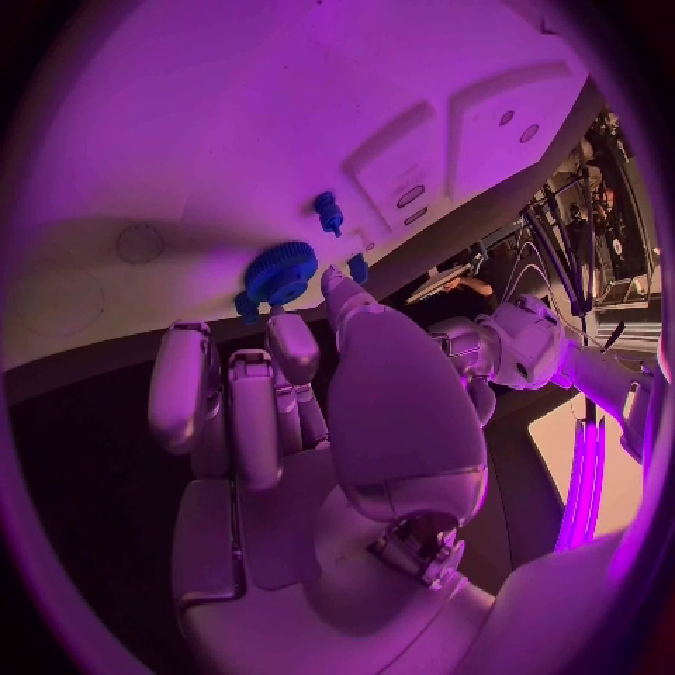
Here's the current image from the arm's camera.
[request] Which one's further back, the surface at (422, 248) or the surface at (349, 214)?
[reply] surface at (422, 248)
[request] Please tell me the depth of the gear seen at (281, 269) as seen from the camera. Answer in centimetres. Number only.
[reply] 13.0
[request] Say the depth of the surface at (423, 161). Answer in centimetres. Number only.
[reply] 8.9
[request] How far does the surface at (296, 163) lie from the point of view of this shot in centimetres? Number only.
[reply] 7.2
